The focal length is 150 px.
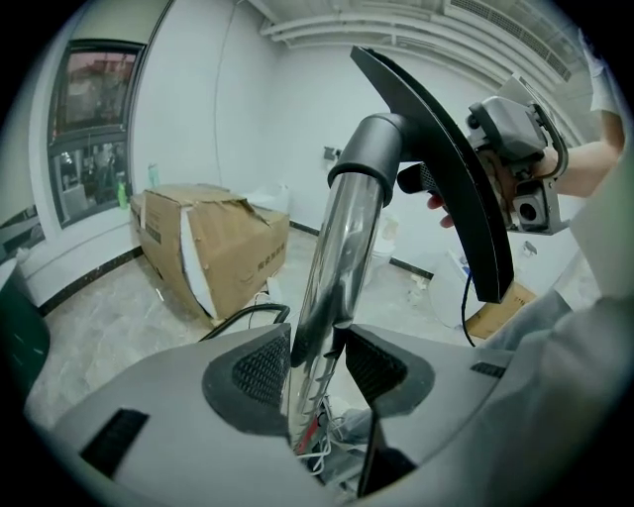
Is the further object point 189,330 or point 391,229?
point 391,229

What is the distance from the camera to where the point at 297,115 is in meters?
1.36

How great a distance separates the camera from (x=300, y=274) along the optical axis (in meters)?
1.26

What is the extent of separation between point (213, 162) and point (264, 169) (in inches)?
26.51

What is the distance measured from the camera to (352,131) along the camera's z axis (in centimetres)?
133.2

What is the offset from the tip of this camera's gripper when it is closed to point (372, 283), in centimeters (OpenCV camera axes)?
(51.0, 26.4, 127.5)

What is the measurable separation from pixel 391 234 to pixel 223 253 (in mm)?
1141

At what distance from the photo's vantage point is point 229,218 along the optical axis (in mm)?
569

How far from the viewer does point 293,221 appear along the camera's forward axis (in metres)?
2.01

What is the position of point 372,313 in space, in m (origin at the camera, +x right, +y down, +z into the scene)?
(0.413, 0.483, 1.071)

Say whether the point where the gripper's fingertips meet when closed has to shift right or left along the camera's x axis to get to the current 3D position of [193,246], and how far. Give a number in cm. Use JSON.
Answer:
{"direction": "left", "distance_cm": 46.1}

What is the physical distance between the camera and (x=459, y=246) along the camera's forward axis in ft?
4.64

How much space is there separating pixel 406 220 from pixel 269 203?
4.937 ft

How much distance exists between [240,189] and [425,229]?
2.31 metres

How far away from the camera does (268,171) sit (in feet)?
5.79

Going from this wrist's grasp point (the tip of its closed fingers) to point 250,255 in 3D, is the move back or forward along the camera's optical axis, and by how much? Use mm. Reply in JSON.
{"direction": "forward", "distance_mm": 645}

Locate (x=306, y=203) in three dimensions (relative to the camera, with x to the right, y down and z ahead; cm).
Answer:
(-16.4, -60.6, 184.2)

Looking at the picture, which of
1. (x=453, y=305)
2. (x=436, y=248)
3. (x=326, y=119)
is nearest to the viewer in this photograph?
(x=453, y=305)

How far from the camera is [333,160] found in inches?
59.30

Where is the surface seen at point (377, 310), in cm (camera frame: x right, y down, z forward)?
(46.8, 47.7, 110.8)

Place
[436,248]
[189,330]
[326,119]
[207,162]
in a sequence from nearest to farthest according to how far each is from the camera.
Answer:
[189,330], [207,162], [326,119], [436,248]

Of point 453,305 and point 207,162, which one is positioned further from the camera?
point 207,162

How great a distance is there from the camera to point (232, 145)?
133.1 cm

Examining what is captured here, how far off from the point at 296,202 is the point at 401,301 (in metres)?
1.65

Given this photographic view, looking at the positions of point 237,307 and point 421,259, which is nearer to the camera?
point 237,307

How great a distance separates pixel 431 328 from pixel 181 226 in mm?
1733

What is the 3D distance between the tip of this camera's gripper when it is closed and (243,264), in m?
0.73
